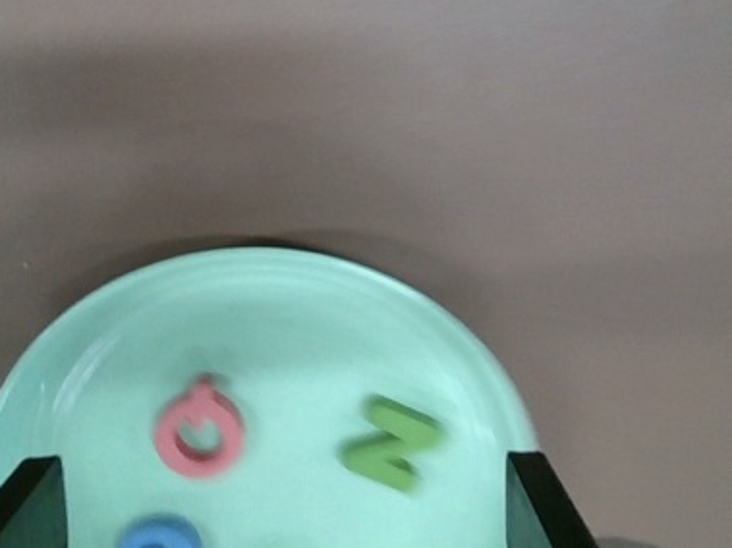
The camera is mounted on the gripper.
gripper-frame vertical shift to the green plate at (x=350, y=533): 0.085 meters down.
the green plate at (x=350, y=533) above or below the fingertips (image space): Below.
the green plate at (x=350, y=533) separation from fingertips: 0.143 meters.
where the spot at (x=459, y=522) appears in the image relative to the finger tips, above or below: Below.
